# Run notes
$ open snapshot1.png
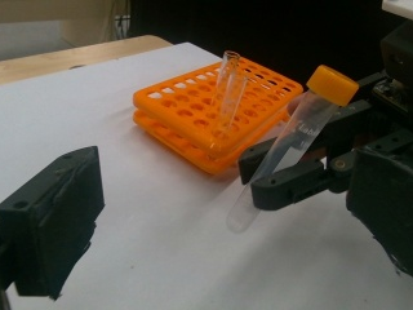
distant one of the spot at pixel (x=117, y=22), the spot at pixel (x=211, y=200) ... the spot at pixel (x=117, y=22)
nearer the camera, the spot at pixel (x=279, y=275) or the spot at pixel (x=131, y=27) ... the spot at pixel (x=279, y=275)
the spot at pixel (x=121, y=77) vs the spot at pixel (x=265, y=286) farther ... the spot at pixel (x=121, y=77)
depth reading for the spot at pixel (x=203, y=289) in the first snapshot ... 207 millimetres
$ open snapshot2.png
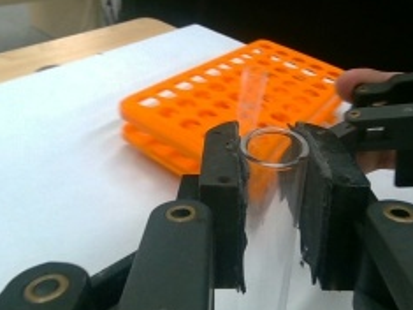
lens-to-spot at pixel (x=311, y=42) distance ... 1142 millimetres
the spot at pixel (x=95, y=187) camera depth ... 298 millimetres
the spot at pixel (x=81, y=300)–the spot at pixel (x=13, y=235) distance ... 224 millimetres
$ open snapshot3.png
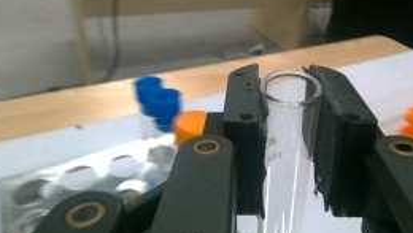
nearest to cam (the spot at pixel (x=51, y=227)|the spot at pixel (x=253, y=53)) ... the spot at pixel (x=51, y=227)
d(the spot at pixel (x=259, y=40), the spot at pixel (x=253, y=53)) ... 213 millimetres
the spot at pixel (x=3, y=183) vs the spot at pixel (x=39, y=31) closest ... the spot at pixel (x=3, y=183)
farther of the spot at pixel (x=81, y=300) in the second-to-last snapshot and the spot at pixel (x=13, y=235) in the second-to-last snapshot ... the spot at pixel (x=13, y=235) in the second-to-last snapshot
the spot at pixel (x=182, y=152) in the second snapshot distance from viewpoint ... 286 millimetres
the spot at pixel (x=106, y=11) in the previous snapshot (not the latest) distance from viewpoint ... 1825 millimetres
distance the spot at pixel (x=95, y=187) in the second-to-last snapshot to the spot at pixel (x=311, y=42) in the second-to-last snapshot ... 1005 millimetres
